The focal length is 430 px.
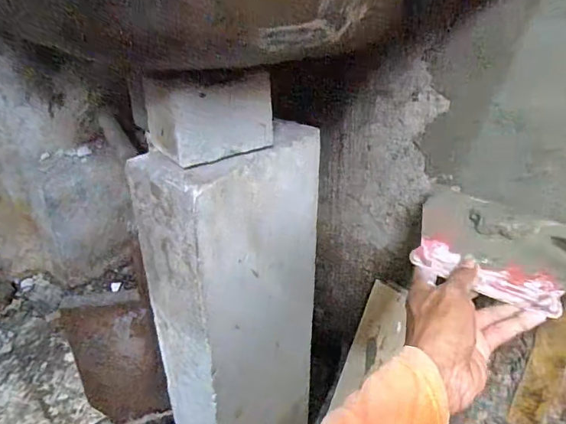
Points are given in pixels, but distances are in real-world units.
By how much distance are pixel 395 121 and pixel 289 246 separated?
22.6 centimetres

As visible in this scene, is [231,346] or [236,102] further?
[231,346]

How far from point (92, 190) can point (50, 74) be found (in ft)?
0.970

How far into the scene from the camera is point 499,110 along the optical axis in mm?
483

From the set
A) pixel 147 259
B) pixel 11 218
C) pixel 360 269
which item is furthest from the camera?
pixel 11 218

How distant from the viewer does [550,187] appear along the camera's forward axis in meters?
0.466

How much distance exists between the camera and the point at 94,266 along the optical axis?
3.881 ft

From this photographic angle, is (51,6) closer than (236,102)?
No

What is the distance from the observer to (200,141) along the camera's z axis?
38.4 cm

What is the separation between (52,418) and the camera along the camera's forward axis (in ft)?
2.693

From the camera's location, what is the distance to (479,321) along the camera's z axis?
1.302ft

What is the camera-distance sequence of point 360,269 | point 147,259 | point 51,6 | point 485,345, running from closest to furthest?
point 485,345 < point 147,259 < point 360,269 < point 51,6

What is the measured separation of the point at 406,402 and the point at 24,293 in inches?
44.32

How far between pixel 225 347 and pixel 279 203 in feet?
0.578

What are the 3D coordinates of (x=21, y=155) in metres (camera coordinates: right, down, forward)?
(-0.635, -0.137, 1.036)

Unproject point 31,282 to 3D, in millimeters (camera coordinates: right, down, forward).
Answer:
(-678, 189, 1150)

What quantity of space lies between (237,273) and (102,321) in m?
0.325

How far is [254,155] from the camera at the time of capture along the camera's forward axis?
16.56 inches

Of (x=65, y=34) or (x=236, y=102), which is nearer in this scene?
(x=236, y=102)

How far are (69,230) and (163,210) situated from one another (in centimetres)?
84.0

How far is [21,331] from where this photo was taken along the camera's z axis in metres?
1.005

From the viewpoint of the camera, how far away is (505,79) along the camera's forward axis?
0.466 m

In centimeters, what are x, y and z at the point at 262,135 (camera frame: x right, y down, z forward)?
(-2.0, -7.6, 42.5)
